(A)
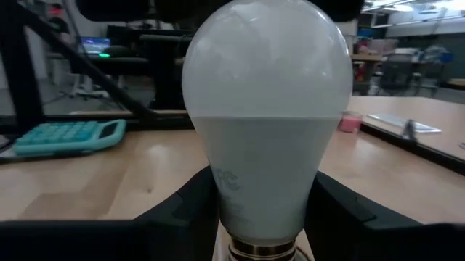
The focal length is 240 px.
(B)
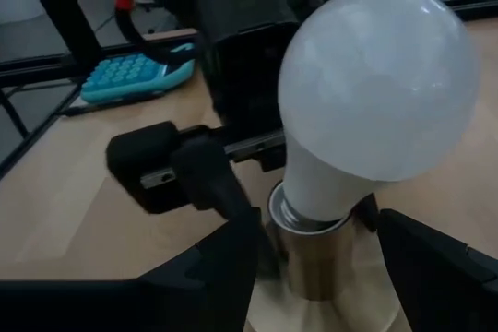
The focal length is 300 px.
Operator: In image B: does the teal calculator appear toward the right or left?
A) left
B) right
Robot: A) left
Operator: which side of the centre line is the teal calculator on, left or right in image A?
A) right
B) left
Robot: B) left
